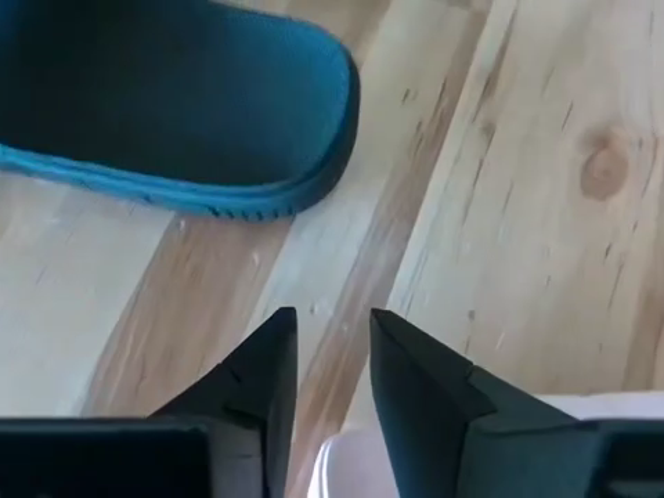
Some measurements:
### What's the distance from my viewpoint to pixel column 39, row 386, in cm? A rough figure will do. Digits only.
14

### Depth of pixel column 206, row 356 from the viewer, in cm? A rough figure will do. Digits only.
15

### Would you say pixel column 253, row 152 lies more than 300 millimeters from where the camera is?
No

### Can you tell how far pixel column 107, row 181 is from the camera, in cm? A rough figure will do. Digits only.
15

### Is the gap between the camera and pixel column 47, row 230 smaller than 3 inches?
No

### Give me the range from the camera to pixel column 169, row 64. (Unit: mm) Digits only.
184

